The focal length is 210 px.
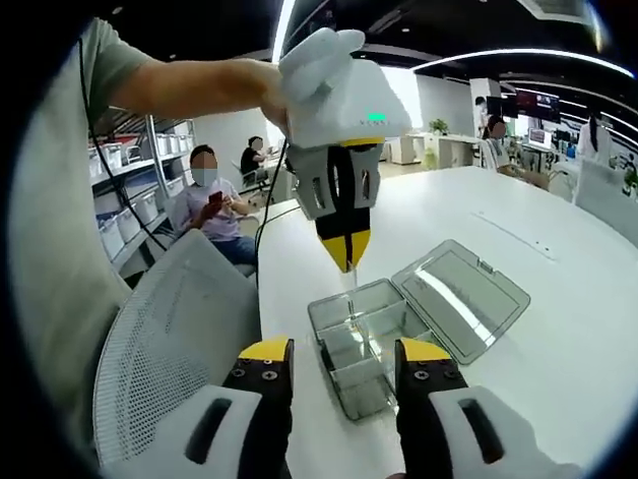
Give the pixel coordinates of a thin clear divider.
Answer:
(352,294)

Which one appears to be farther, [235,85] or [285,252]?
[285,252]

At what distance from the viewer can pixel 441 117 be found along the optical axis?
3867 millimetres

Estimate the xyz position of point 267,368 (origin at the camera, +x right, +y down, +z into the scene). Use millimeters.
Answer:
(-22, 53, 75)

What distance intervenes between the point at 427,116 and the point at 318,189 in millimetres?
5251

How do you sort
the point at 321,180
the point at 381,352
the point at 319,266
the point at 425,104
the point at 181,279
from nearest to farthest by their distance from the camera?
1. the point at 321,180
2. the point at 381,352
3. the point at 181,279
4. the point at 319,266
5. the point at 425,104

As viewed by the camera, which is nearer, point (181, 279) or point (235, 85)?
point (235, 85)

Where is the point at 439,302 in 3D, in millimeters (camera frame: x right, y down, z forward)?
(148, 78, 227)

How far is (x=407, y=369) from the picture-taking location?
72mm

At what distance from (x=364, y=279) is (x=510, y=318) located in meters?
0.247

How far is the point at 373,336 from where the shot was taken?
254 millimetres

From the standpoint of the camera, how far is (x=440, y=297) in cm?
23.2

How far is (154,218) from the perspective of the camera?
1614mm

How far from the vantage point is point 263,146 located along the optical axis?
3191 millimetres

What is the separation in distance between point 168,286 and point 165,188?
2.042 metres

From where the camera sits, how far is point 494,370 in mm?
151

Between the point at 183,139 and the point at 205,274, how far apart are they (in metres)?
2.783

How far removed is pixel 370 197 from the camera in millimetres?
186
